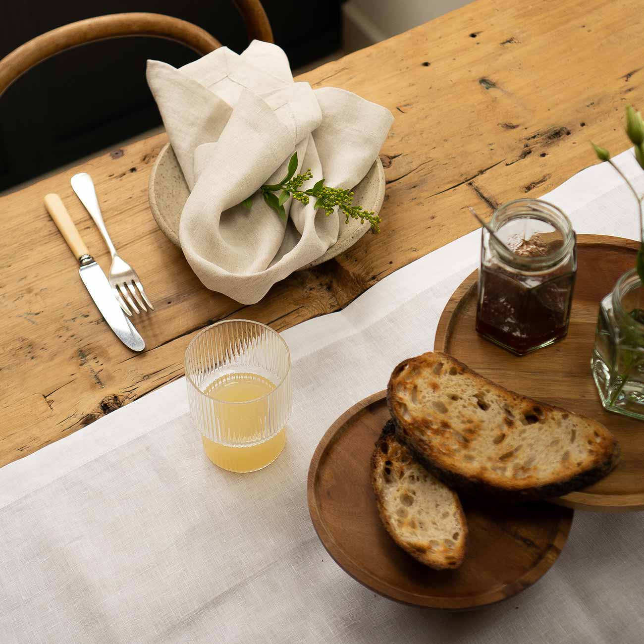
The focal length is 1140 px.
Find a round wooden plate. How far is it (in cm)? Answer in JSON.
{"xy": [390, 565], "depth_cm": 80.5}
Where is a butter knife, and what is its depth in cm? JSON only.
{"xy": [93, 277], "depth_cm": 103.9}
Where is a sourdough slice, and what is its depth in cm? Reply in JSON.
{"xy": [493, 432], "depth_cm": 84.0}
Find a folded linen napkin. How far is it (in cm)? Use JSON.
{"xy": [253, 152], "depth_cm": 102.2}
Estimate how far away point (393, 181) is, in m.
1.120
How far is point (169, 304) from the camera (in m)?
1.026
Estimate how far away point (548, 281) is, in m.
0.852
